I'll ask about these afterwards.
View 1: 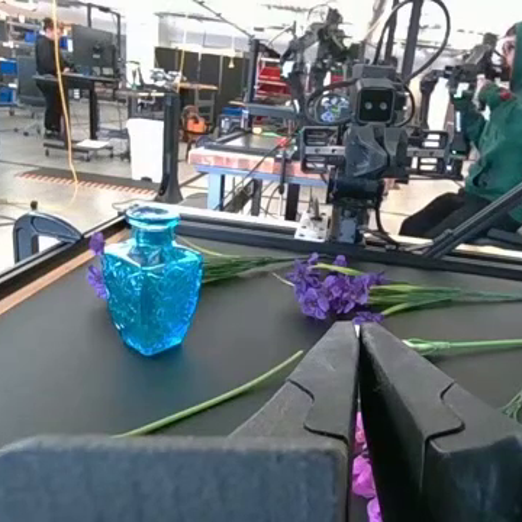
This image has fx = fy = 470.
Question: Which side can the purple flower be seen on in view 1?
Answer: Left.

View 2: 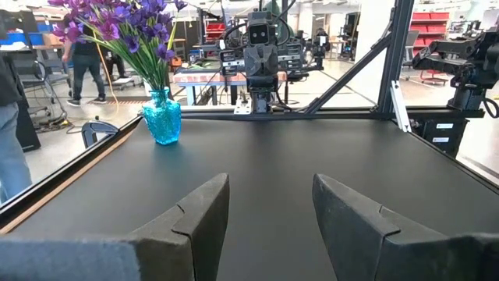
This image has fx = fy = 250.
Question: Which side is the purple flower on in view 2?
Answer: Left.

